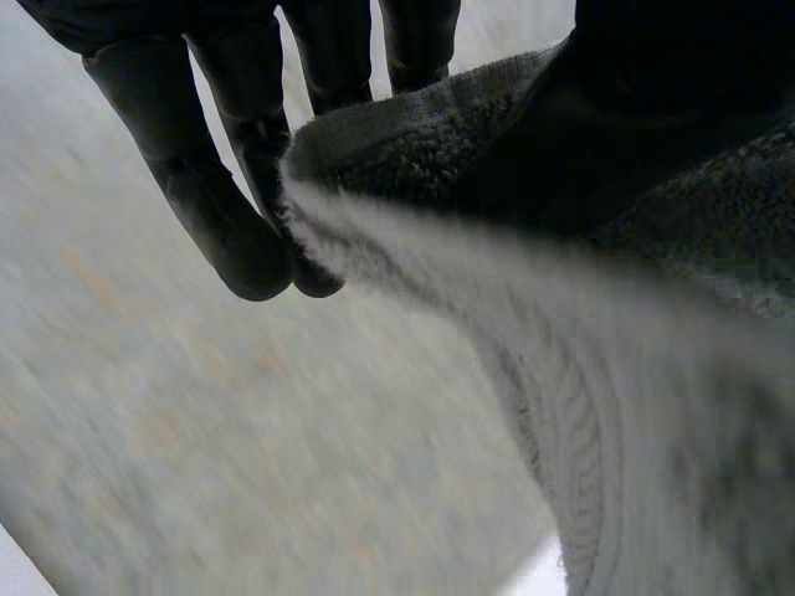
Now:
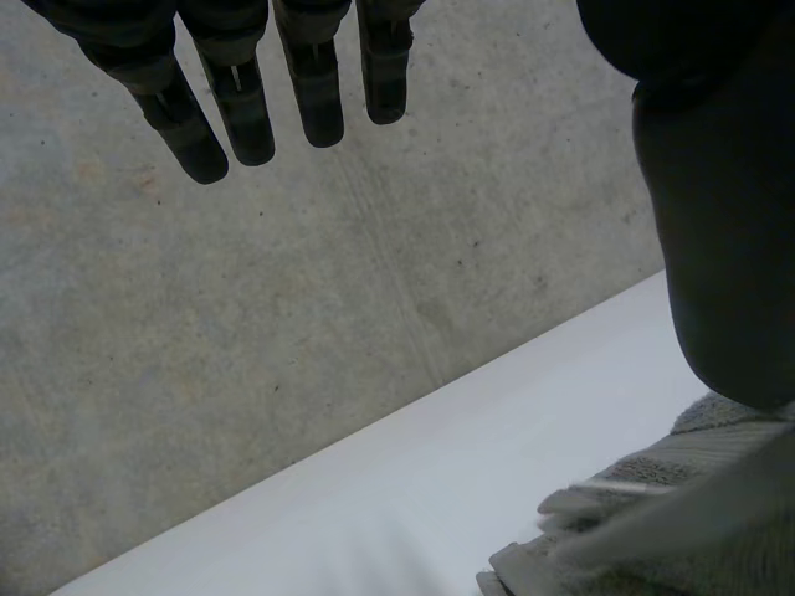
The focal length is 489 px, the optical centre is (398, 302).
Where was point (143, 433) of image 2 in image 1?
out of view
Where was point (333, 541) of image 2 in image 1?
out of view
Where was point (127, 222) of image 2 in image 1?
[262, 404]
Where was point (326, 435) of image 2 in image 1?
[517, 558]
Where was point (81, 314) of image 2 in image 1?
[246, 511]
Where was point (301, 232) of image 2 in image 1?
[427, 355]
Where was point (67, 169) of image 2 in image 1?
[193, 370]
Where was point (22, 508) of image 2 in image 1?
out of view
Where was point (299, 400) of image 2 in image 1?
[480, 530]
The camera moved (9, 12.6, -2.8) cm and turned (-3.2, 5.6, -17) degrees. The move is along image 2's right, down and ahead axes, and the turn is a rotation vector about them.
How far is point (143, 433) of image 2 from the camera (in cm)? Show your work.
Same point in image 1: out of view, so can't triangulate
Estimated depth ~ 58.6 cm
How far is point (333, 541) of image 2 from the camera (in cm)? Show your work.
Same point in image 1: out of view, so can't triangulate
Estimated depth ~ 41.0 cm
